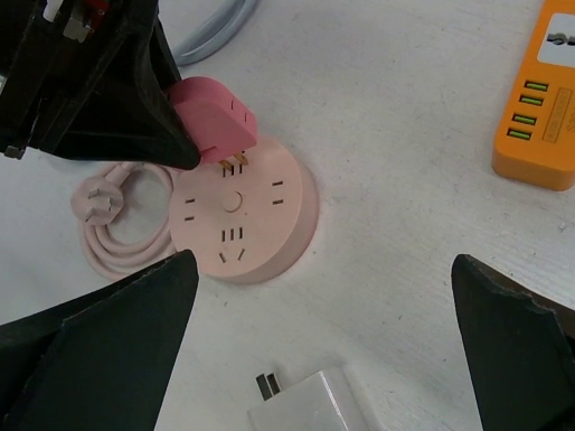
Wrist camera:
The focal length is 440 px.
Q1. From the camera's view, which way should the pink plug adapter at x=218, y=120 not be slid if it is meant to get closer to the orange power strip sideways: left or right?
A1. left

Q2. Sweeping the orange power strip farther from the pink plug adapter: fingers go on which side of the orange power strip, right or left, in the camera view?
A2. left

